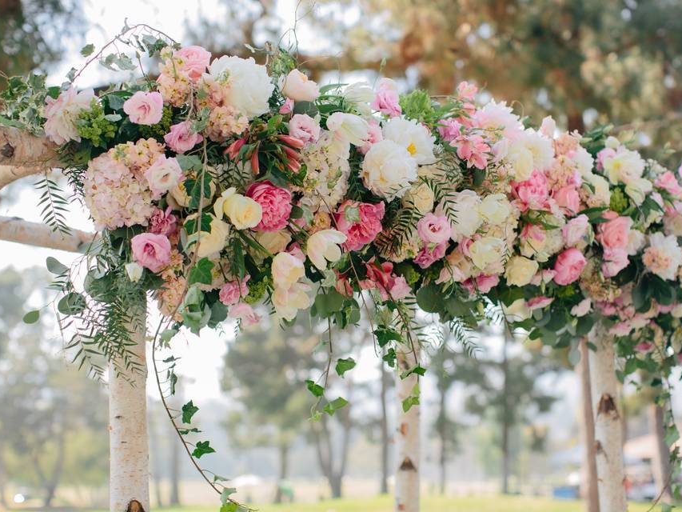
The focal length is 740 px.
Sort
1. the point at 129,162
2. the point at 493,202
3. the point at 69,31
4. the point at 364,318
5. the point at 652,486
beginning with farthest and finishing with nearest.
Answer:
the point at 652,486 → the point at 364,318 → the point at 69,31 → the point at 493,202 → the point at 129,162

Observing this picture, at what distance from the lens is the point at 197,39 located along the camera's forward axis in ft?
21.5

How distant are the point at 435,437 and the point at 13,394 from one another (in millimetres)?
18837

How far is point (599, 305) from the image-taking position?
2.82 metres

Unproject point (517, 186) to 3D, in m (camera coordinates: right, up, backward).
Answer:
(0.55, 0.22, -2.31)

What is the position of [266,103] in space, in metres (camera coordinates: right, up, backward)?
(-0.18, 0.37, -1.83)

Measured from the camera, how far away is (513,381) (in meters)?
26.1

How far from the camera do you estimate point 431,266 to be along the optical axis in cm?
224

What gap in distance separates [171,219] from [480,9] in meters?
7.13

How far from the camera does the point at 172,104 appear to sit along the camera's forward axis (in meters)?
1.86

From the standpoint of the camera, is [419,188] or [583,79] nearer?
[419,188]

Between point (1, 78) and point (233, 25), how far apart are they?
2137mm

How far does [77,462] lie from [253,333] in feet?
42.5

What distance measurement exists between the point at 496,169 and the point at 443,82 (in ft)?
19.5

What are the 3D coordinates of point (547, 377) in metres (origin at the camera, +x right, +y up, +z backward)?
(7.71, -4.53, -27.60)

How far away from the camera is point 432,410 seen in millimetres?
29768

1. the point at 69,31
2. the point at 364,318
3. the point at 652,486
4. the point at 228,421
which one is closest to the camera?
the point at 69,31

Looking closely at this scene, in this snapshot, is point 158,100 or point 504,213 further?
point 504,213

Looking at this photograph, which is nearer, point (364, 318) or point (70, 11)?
point (70, 11)

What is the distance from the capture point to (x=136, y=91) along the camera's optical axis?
1919 mm

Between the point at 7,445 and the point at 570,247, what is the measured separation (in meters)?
36.2

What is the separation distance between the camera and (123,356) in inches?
75.6

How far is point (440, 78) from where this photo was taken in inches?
309
